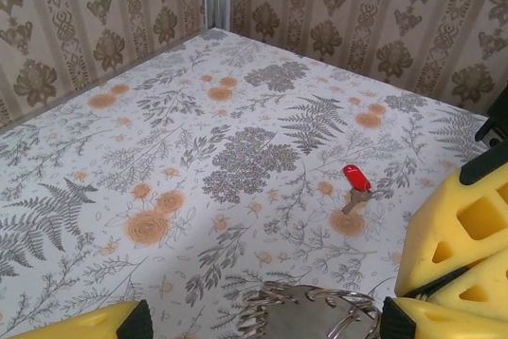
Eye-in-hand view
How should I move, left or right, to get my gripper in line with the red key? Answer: Right
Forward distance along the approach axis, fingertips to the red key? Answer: Approx. 14 inches
